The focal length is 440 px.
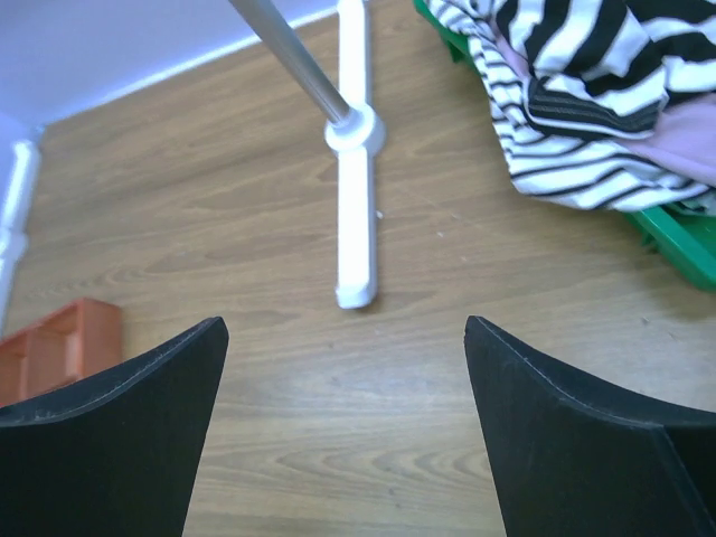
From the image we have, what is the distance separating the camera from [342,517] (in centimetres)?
34.9

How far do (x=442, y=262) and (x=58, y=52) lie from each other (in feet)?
2.119

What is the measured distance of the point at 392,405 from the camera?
1.187 feet

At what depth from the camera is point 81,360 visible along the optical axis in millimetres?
456

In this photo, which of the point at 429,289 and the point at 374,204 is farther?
the point at 374,204

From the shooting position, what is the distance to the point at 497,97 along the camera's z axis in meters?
0.325

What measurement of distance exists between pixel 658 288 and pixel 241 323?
36.6cm

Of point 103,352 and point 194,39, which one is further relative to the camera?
point 194,39

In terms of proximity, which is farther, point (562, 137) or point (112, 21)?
point (112, 21)

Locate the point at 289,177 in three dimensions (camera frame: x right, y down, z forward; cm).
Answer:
(-8.0, -10.4, 48.7)

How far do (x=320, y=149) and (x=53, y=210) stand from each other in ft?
1.508

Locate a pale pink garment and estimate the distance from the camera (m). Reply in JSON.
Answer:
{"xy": [685, 151], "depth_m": 0.286}

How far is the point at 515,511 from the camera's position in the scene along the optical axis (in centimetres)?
10.4

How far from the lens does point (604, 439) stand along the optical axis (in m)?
0.065

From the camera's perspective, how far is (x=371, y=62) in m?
0.492

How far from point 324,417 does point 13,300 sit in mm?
537

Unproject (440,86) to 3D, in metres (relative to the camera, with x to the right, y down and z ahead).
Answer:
(0.080, -0.187, 0.444)

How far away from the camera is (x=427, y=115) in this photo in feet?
1.440
